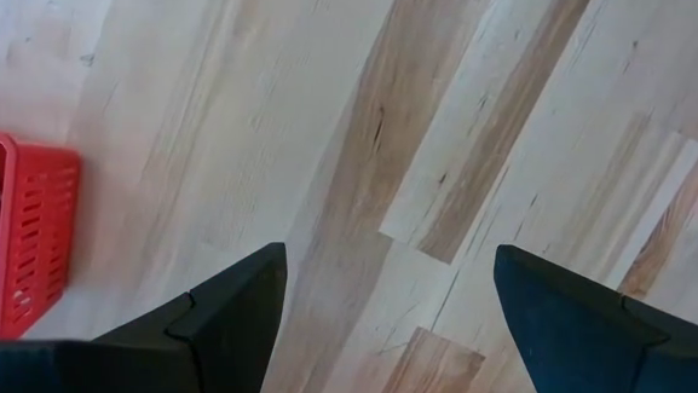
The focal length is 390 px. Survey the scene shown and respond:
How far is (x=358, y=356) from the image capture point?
22.5 cm

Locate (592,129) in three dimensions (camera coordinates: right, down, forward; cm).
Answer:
(12.5, -3.4, 19.8)

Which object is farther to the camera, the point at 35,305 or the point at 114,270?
the point at 114,270

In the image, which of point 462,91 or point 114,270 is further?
point 114,270

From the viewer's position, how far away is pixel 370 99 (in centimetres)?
20.4

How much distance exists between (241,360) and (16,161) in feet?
0.51

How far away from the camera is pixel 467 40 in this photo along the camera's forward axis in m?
0.20

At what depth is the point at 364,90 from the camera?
0.20 meters

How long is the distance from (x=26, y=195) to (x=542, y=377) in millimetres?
214

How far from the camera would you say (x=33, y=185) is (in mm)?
180

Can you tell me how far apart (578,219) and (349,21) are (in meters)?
0.16

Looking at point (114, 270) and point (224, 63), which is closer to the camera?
point (224, 63)

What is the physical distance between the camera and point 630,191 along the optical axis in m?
0.20

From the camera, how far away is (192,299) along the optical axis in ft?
0.24

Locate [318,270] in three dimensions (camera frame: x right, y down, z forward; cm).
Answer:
(-1.7, 4.1, 21.9)

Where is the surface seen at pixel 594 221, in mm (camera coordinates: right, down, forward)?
(131, 14, 205)

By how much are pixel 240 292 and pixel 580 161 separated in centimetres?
19.2

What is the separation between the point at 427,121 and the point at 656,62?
0.12 m

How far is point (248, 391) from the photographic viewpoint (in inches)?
3.19

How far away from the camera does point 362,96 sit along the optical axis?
0.669ft

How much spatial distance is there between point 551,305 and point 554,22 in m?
0.17
